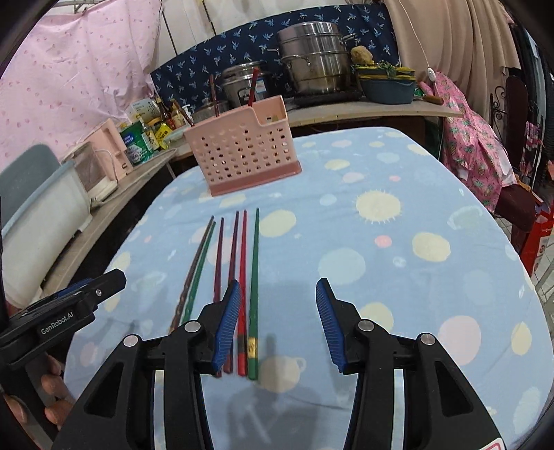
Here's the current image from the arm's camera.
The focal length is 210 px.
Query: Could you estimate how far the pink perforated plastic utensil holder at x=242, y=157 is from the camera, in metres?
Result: 0.364 m.
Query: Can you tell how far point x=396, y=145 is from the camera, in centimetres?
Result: 38.4 cm.
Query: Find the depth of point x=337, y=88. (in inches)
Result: 27.1 in.
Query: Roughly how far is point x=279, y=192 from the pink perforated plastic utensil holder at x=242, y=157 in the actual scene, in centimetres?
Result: 9.7 cm.
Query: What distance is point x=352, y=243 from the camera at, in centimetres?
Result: 22.9 cm.
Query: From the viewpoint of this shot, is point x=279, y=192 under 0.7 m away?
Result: Yes.
